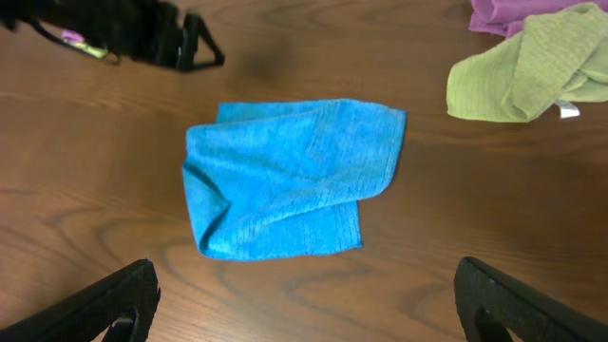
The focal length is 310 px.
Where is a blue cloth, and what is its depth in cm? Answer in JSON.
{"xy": [290, 160], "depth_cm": 45.0}
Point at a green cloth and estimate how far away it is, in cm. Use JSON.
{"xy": [545, 66], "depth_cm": 38.0}
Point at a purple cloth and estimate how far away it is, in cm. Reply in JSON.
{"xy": [499, 14], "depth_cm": 44.2}
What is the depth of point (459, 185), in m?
0.391
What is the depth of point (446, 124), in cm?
43.0
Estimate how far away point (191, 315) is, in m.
0.387
